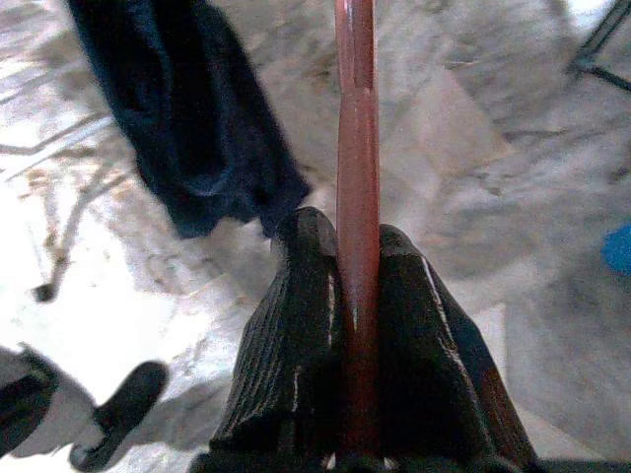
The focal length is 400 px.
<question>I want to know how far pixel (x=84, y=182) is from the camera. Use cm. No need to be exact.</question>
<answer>90</answer>
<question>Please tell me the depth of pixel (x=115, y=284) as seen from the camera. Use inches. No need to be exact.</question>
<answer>31</answer>
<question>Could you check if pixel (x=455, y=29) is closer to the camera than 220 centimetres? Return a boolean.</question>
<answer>True</answer>
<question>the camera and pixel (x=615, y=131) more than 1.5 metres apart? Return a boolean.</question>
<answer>False</answer>
